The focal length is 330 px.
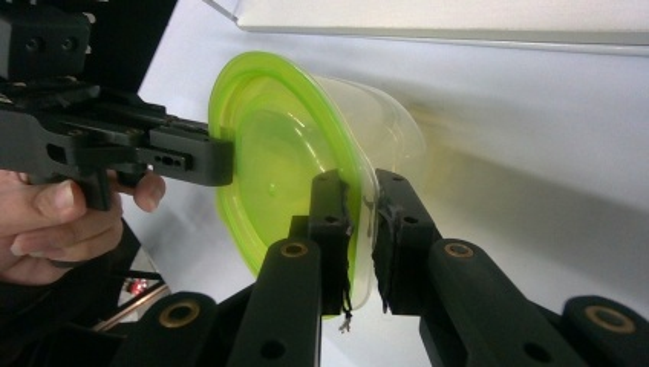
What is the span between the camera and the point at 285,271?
0.06 metres

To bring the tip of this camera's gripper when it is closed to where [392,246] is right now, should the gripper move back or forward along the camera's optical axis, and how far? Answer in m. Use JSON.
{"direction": "back", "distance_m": 0.037}

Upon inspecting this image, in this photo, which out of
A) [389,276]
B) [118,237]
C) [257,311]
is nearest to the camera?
[257,311]

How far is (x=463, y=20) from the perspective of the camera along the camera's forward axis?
0.16 meters

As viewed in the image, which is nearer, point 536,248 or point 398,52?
point 536,248

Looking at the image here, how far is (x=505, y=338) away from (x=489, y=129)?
131 mm

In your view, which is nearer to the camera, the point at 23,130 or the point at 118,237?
the point at 23,130

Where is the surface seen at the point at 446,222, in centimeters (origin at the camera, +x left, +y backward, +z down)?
(-5.9, -16.0, 1.9)

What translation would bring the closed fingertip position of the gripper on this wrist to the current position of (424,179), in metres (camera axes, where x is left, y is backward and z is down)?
(-0.043, -0.059, -0.008)

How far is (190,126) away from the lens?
18.5 centimetres

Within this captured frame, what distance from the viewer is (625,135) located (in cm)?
12.5

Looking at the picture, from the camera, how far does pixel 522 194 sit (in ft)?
0.47

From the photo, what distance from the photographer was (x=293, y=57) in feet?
0.88

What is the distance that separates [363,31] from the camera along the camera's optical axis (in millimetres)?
214

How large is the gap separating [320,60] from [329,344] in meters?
0.19

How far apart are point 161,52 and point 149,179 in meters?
0.34

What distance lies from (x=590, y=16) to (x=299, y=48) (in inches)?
7.44

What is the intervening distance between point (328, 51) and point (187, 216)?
0.20 m

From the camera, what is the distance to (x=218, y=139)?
163 mm

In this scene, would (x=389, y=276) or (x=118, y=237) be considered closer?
(x=389, y=276)

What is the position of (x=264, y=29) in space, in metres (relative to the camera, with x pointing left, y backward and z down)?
(0.053, -0.293, -0.136)

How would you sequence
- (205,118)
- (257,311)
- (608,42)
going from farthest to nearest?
(205,118) → (608,42) → (257,311)

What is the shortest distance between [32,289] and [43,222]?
0.09 meters

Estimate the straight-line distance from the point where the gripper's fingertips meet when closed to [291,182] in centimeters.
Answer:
3.0

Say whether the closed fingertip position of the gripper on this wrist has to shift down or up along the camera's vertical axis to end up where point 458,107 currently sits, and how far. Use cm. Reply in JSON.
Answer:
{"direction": "up", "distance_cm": 4.5}

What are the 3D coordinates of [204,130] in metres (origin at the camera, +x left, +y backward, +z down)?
(0.064, -0.179, -0.028)

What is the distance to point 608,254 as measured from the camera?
0.394ft
